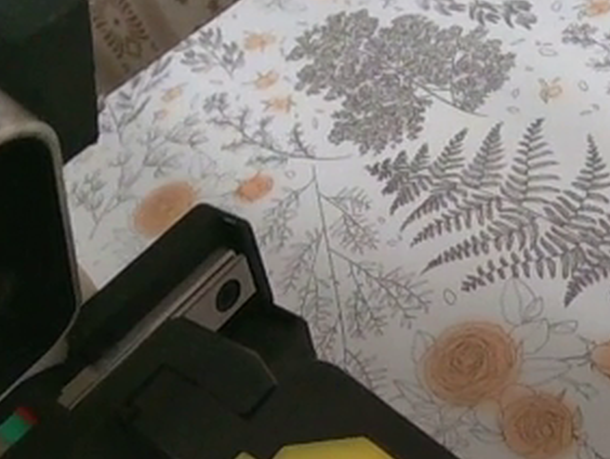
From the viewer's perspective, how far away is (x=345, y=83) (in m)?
0.496

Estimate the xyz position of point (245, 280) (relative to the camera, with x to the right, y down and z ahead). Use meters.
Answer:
(-0.010, 0.009, 0.147)

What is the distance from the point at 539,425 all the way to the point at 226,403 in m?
0.217

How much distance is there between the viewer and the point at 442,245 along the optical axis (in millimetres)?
382

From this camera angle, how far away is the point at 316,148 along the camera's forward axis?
466 millimetres

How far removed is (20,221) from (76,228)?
1.424 ft

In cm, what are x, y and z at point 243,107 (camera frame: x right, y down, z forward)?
(-3.6, -7.2, 51.9)

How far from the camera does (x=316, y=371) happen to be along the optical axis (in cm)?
11.9

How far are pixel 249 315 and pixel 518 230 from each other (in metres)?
0.243

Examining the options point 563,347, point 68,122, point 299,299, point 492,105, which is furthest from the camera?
point 492,105

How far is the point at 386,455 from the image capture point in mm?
112

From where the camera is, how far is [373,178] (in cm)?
43.1

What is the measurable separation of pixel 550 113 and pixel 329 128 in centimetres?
12.2

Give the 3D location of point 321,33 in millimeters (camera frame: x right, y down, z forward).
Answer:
(11, -121, 540)

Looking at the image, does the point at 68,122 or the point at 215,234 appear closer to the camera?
the point at 68,122

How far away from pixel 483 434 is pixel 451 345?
45 mm

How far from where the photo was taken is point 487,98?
0.438 meters

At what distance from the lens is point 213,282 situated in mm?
141

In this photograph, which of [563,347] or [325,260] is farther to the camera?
[325,260]

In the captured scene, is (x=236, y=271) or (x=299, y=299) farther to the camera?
(x=299, y=299)

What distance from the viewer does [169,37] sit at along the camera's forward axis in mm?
680

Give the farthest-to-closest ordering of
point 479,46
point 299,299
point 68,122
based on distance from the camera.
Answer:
point 479,46, point 299,299, point 68,122

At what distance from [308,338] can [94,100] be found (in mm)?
70
